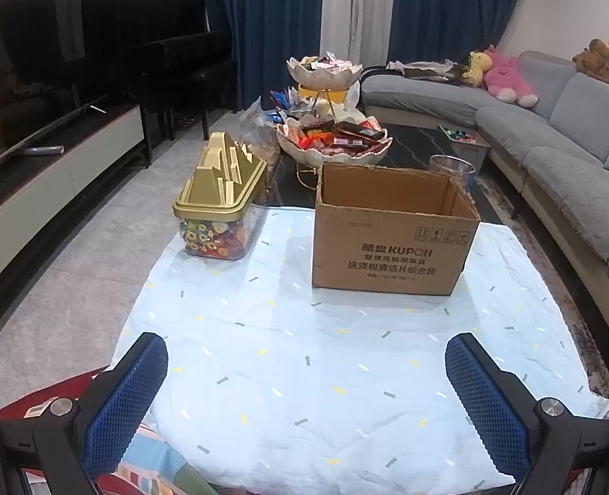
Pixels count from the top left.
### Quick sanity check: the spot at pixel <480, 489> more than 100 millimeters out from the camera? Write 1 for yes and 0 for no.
1

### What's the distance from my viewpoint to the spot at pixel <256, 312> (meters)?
Depth: 0.486 meters.

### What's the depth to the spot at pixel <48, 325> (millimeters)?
That's 893 millimeters.

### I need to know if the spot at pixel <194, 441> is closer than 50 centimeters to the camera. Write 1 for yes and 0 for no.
1

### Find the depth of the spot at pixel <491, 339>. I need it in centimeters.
It's about 44.4 centimeters away.

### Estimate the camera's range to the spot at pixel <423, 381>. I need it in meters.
0.395 meters, roughly.

